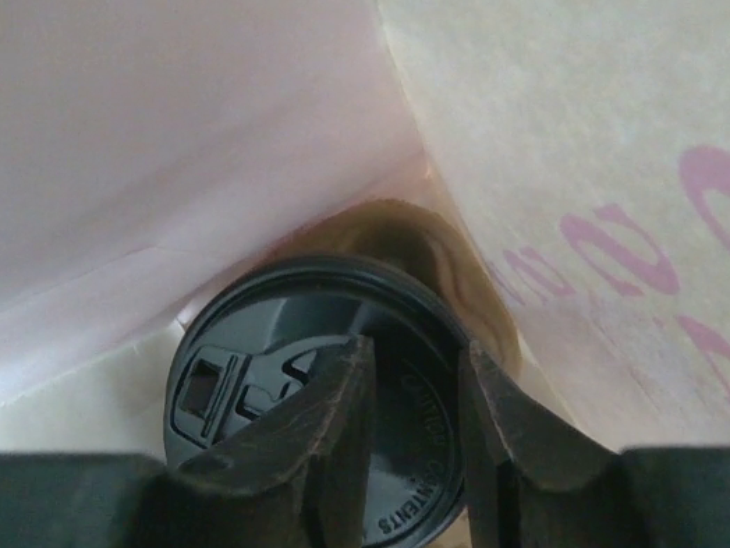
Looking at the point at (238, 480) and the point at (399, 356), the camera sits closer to the point at (238, 480).
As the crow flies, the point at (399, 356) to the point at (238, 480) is 0.08 m.
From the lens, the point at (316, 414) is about 0.10 m away.
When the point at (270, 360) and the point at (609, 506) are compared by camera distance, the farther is the point at (270, 360).
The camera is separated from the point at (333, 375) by 0.12 m.
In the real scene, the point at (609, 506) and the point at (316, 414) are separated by 0.06 m, point to point.
